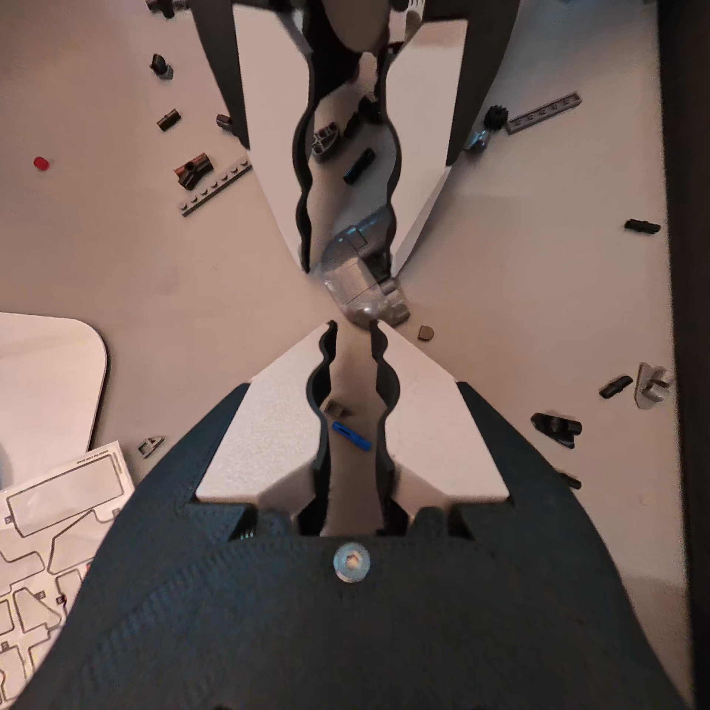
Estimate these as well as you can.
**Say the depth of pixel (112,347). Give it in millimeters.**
185 mm or so.

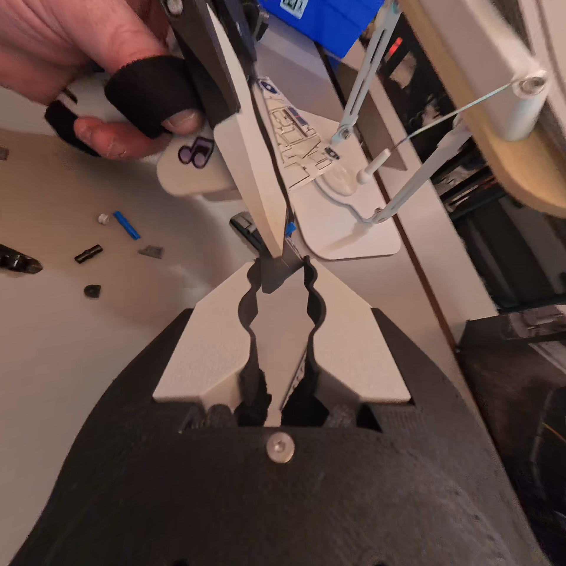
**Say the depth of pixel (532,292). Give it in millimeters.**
889 mm or so.

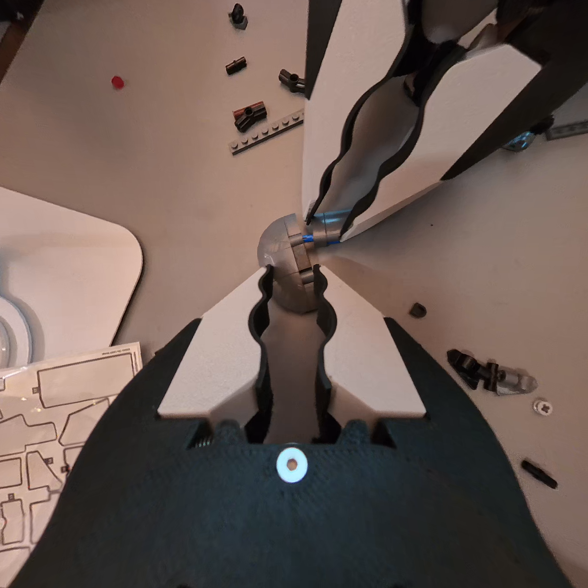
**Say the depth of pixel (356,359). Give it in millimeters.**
77 mm or so.

